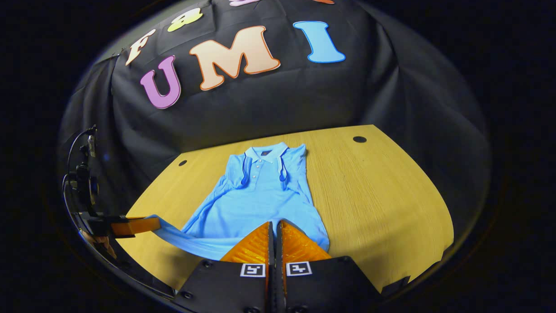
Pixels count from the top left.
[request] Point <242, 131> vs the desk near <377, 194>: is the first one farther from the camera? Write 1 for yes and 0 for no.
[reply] 1
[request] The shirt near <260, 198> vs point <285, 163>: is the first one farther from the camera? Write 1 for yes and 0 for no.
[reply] 0
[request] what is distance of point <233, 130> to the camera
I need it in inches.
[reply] 25.0 inches
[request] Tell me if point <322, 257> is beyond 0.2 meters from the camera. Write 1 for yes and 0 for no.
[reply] 0
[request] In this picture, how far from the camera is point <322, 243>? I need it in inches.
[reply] 7.9 inches
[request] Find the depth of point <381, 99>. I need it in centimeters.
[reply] 53.7 centimeters
